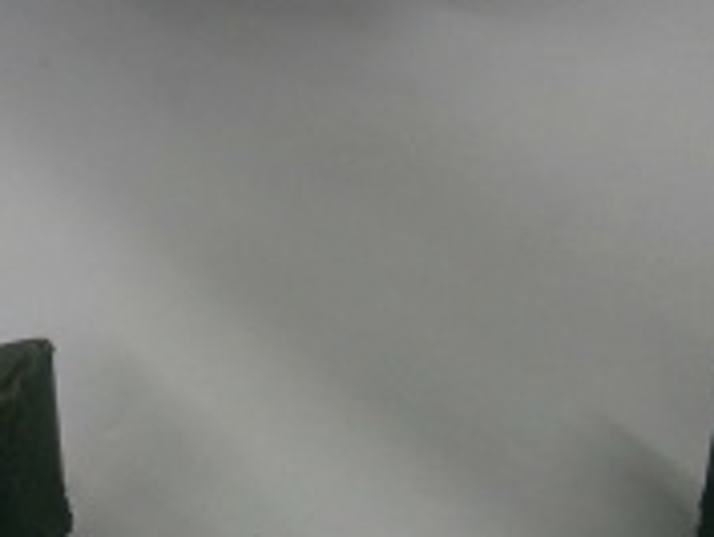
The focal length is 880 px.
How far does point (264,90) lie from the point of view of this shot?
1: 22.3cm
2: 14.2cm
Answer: 2
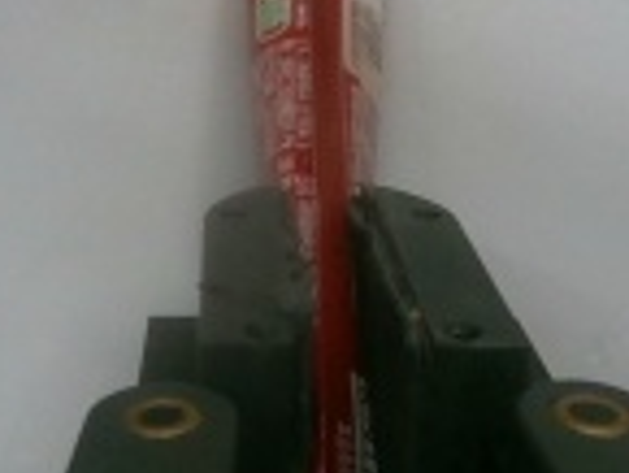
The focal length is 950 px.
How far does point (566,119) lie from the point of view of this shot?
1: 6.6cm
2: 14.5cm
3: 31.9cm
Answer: 2
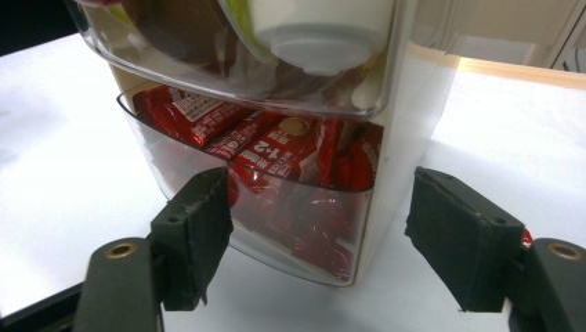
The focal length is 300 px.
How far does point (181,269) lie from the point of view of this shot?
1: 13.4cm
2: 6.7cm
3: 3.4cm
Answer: 2
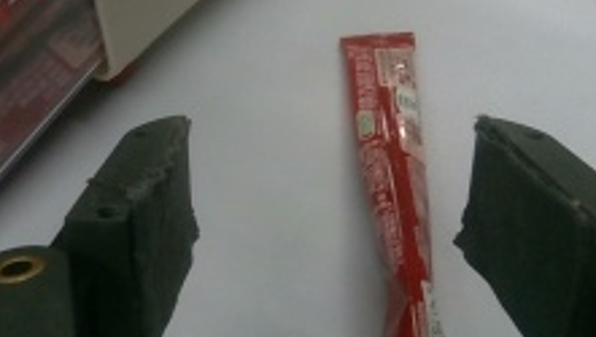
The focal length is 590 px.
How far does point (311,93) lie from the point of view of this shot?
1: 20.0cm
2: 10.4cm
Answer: 1
